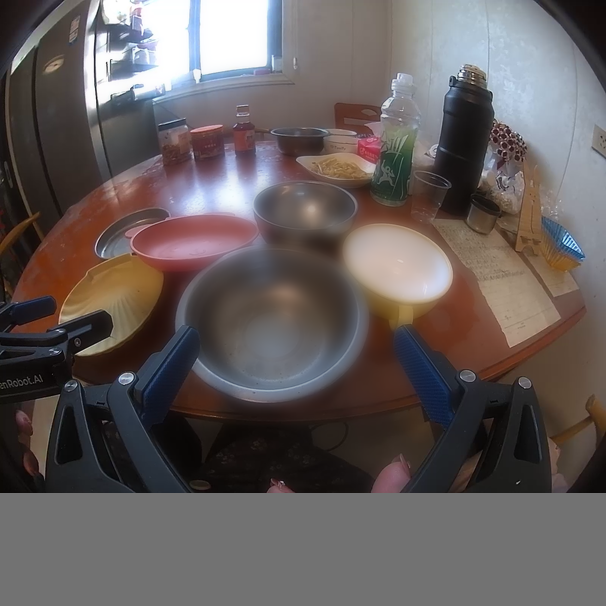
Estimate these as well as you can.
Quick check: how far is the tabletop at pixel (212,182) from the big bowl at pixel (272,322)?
Roughly 38.1 cm
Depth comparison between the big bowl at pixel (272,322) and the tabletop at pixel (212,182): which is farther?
The tabletop
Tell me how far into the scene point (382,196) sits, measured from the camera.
Roughly 37.7 cm
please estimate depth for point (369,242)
Roughly 24.7 cm
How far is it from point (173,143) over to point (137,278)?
Roughly 53.7 cm
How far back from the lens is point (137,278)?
Roughly 23.1 cm
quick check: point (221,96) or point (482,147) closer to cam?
Point (482,147)
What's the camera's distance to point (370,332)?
Roughly 19.9 cm
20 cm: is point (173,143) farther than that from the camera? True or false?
True
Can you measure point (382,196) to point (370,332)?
Roughly 26.2 cm
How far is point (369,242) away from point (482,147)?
Roughly 30.3 cm
